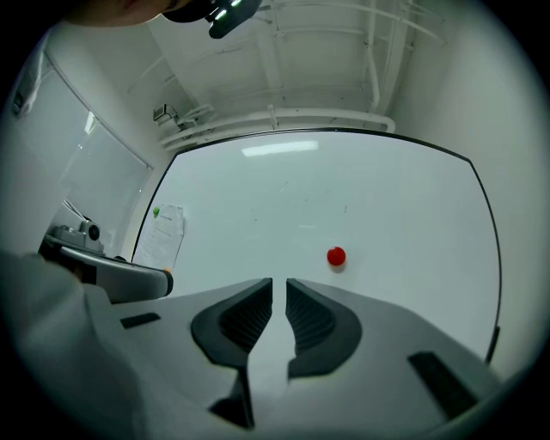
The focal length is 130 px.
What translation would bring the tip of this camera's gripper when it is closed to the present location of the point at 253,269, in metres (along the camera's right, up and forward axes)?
(-0.033, -0.039, 0.111)

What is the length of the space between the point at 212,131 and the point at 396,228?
87.93 inches

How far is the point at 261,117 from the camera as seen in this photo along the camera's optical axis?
1.30 meters

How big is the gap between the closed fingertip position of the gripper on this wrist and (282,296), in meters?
0.12

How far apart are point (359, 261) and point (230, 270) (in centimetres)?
22.6

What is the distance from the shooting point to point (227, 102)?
1775 millimetres

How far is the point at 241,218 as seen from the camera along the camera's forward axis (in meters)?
0.26

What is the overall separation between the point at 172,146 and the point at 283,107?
6.758 feet

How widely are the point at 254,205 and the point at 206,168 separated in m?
0.23

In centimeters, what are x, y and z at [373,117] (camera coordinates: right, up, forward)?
(104.4, 107.6, 99.4)

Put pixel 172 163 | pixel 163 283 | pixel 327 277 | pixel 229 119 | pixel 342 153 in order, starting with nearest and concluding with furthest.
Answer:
pixel 163 283 < pixel 327 277 < pixel 342 153 < pixel 172 163 < pixel 229 119

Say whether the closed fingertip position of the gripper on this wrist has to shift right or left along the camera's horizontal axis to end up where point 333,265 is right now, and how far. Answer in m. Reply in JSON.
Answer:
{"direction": "right", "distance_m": 0.097}

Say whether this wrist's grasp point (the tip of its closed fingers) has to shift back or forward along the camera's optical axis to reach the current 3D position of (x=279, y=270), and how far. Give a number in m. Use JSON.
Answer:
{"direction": "forward", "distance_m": 0.102}

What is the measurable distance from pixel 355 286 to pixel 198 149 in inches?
24.20

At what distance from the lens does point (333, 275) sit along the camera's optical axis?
7.37 inches

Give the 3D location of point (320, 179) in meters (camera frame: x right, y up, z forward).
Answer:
(0.092, 0.079, 0.256)

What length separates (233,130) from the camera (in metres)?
1.54

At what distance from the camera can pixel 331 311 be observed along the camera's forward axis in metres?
0.06

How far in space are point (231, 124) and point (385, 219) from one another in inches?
75.91

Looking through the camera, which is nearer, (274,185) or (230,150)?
(274,185)

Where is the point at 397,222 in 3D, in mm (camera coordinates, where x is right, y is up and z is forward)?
(224, -9, 189)

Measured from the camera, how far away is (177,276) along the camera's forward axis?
0.24 meters

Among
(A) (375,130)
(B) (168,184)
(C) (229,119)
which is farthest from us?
(C) (229,119)

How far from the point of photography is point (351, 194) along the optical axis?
229 mm

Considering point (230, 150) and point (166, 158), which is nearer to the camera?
point (230, 150)

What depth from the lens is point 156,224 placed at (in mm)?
325
